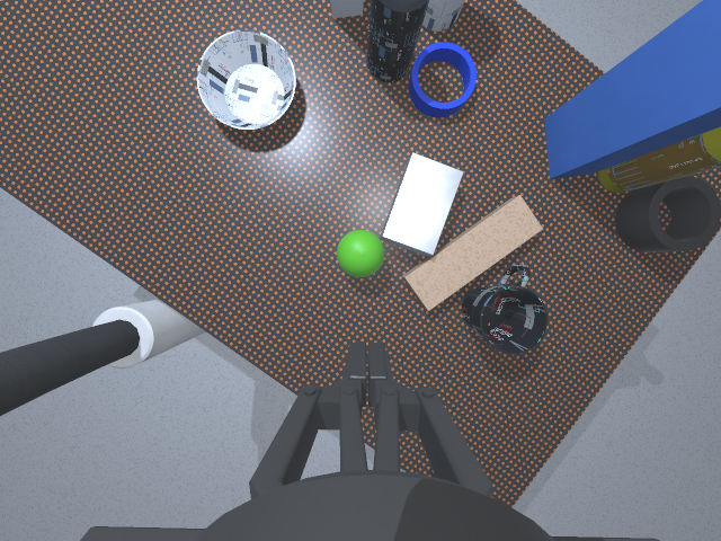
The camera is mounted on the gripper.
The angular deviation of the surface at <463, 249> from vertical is 90 degrees.
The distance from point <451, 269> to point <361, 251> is 139 millimetres.
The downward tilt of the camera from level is 88 degrees.
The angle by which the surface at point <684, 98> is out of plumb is 0 degrees.
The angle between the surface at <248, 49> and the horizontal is 55 degrees.
